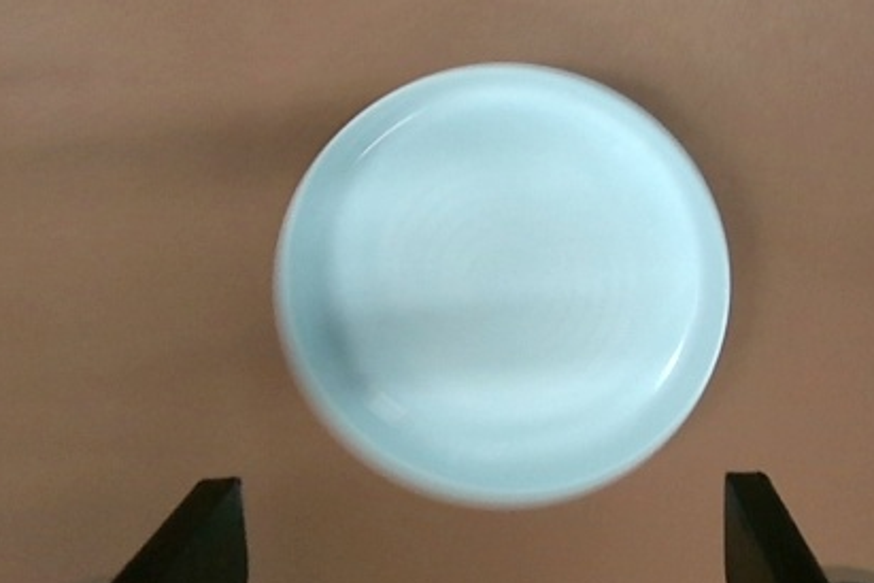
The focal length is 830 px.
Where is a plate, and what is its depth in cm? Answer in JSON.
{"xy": [502, 256], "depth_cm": 34.9}
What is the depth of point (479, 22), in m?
0.332
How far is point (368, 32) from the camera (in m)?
0.335
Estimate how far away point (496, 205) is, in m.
0.345
